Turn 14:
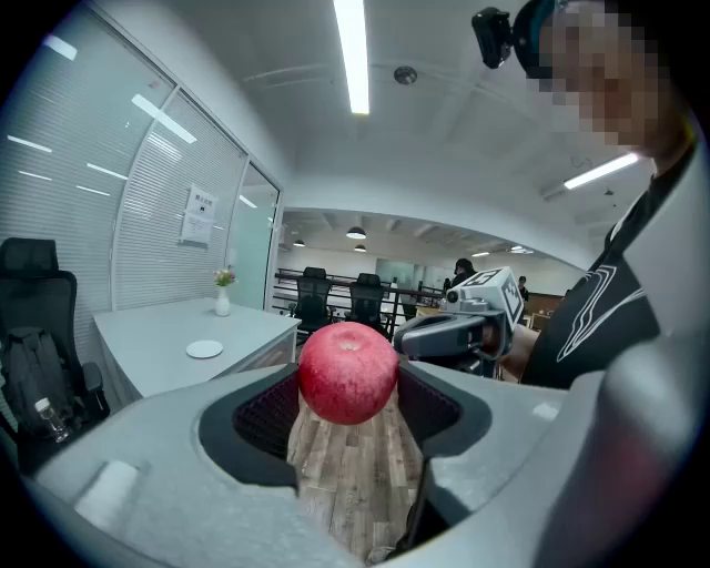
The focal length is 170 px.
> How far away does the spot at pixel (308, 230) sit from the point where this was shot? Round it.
4.5 metres.
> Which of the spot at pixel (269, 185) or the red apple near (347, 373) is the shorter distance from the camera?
The red apple near (347, 373).
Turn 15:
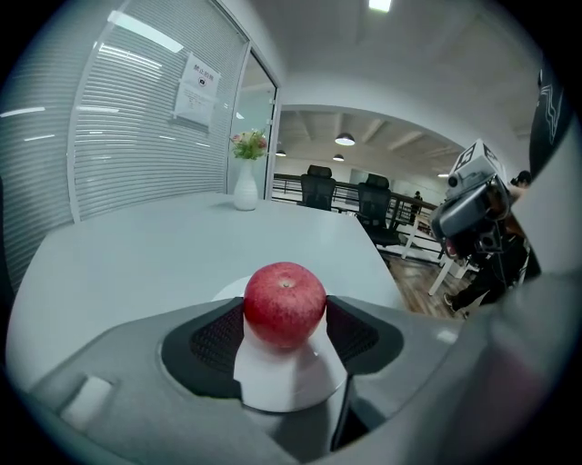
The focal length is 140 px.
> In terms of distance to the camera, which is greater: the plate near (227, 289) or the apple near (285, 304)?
The plate.
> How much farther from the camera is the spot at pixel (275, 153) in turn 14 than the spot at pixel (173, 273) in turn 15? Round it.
1.8 metres.
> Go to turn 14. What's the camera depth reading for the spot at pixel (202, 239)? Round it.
1.2 metres.
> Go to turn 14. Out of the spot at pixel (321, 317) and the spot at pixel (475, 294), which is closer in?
The spot at pixel (475, 294).
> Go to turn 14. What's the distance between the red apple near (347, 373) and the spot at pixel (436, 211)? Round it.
3.1 metres.
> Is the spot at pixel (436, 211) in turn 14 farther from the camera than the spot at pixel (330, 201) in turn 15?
Yes.
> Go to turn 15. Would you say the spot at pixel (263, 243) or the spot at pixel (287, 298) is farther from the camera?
The spot at pixel (263, 243).
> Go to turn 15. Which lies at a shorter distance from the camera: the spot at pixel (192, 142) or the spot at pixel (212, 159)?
The spot at pixel (192, 142).
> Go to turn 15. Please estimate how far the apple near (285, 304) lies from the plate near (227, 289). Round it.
0.1 metres.
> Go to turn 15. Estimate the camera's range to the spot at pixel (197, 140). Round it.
0.8 metres.
